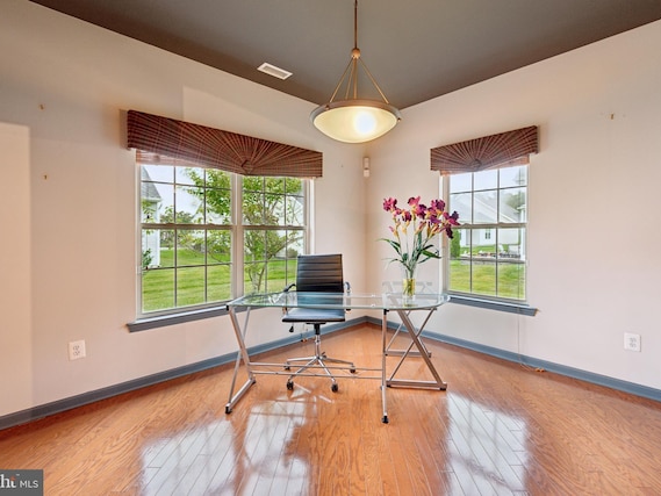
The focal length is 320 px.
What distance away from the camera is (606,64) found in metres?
2.39

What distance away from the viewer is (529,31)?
7.56 ft

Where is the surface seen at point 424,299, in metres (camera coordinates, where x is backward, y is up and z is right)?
(-2.40, -0.39, 0.71)

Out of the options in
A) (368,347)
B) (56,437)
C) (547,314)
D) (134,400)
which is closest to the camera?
(56,437)

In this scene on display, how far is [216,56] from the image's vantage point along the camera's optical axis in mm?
2656

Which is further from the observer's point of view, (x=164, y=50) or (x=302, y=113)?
(x=302, y=113)

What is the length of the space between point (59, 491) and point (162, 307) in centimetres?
136

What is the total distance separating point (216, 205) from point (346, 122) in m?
1.62

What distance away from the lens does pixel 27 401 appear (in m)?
2.04

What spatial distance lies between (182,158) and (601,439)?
342 centimetres

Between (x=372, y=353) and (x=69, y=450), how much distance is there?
234 cm

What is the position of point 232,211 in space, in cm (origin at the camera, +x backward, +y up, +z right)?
(-308, 34, -93)

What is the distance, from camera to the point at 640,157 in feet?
7.42

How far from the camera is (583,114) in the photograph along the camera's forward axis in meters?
2.51

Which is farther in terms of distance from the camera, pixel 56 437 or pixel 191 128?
pixel 191 128

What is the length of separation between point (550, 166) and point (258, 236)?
273cm

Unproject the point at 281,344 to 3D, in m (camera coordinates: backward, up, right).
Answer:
(-3.39, -1.02, -0.51)

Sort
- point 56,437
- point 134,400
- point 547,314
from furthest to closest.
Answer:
point 547,314, point 134,400, point 56,437

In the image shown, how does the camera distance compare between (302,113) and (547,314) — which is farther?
(302,113)

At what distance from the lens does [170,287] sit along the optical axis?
2728 millimetres

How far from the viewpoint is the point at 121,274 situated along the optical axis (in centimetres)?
241

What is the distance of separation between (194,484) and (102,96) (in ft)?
8.28

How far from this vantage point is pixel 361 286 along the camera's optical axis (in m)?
4.25
